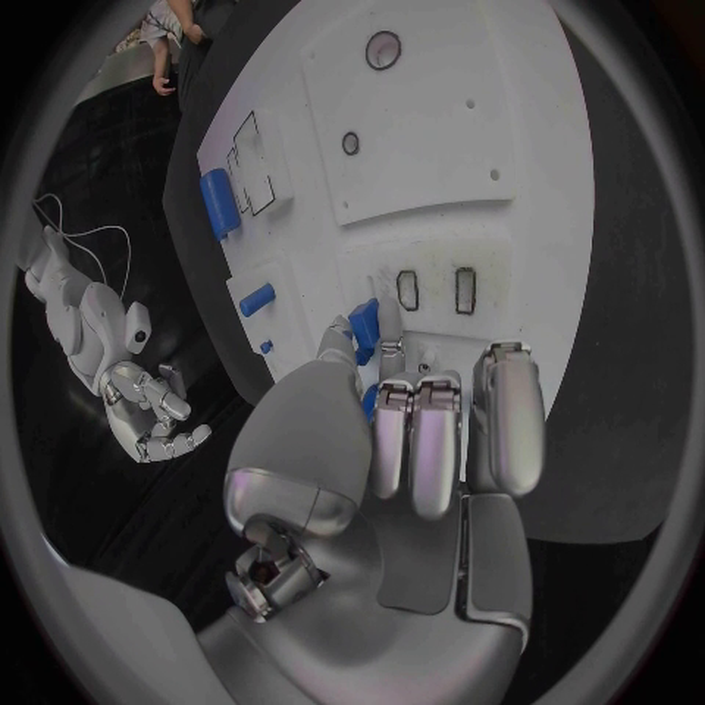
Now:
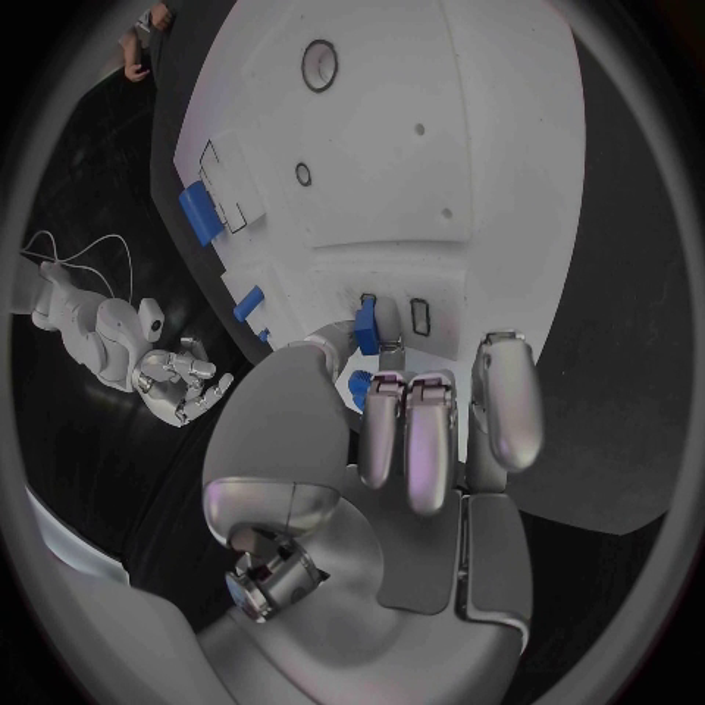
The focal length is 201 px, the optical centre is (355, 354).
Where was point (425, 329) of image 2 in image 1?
[469, 306]
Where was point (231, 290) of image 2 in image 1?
[235, 296]
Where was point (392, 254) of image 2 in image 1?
[436, 227]
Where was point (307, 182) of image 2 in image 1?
[354, 151]
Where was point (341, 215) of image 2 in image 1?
[387, 182]
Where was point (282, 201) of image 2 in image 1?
[317, 181]
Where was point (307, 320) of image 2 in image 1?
[318, 327]
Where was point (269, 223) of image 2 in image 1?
[295, 210]
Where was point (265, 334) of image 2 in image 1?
[267, 346]
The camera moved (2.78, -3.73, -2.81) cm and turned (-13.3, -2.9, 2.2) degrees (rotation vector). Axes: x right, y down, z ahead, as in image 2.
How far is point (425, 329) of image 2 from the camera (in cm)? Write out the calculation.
Match in image 1: (469, 306)
Lens distortion: too large to triangulate
Depth by eye ≈ 12.4 cm
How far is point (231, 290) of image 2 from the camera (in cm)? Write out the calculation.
Match in image 1: (235, 296)
Lens distortion: too large to triangulate
Depth by eye ≈ 27.1 cm
